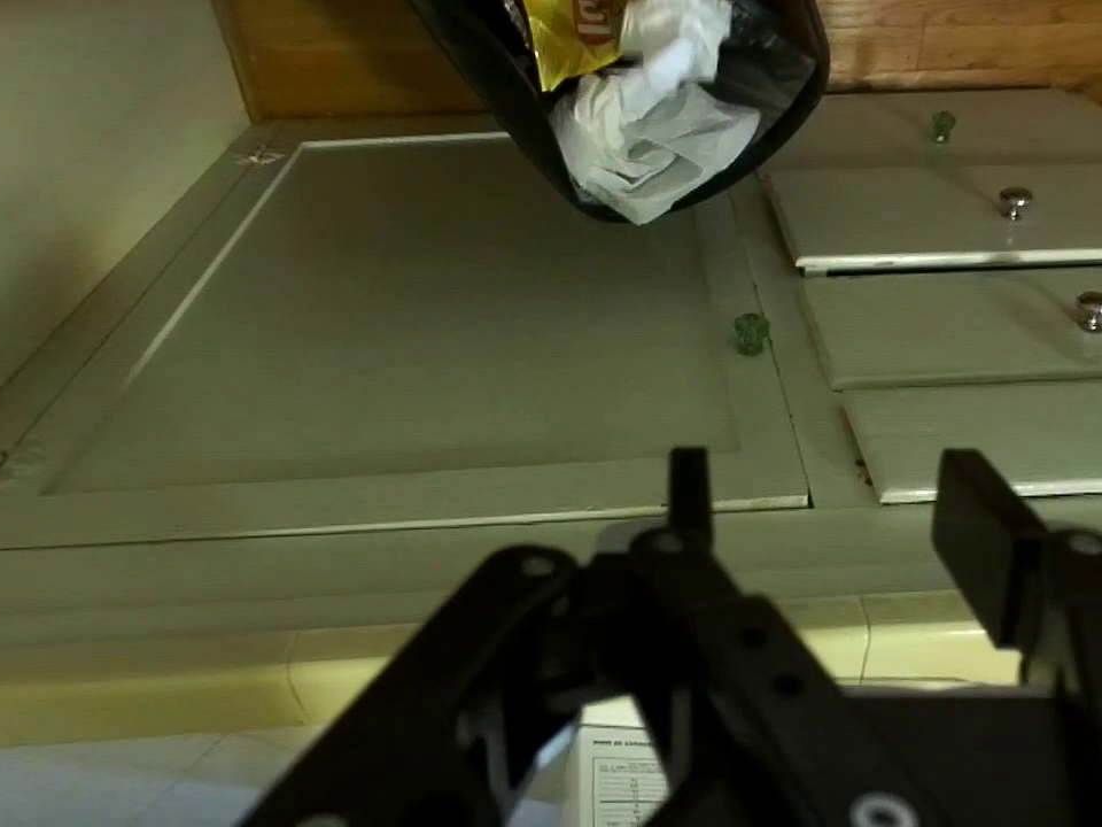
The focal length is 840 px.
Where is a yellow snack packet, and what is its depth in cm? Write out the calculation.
Position in the image: (569, 40)
Endpoints: (530, 45), (620, 45)
Size in the image = 620 − 530 = 90 px
True size ≈ 5.8 cm
Depth = focal length × true size ÷ size in the image = 840 × 5.8 ÷ 90 = 54.1 cm
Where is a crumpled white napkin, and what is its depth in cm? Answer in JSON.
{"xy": [651, 136], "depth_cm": 58.5}
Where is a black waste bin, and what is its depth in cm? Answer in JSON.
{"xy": [499, 91], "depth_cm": 57.2}
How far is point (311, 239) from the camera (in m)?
0.807
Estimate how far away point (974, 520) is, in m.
0.148
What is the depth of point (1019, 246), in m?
0.750
